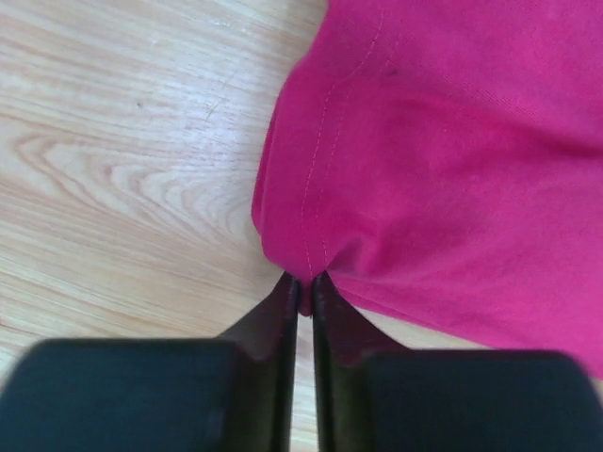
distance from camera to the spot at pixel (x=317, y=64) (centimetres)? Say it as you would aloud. twelve centimetres
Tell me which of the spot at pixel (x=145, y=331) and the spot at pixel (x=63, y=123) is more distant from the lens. the spot at pixel (x=145, y=331)
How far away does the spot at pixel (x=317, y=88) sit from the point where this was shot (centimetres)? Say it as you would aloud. twelve centimetres
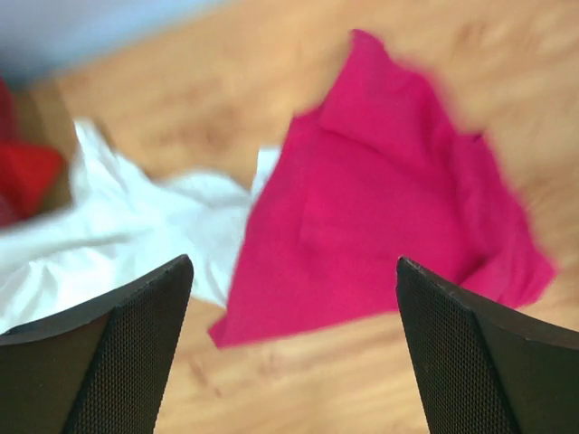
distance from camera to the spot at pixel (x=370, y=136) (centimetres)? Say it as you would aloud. thirty-five centimetres
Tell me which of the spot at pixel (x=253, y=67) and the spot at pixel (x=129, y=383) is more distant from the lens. the spot at pixel (x=253, y=67)
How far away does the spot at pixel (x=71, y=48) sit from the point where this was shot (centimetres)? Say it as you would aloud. forty-five centimetres
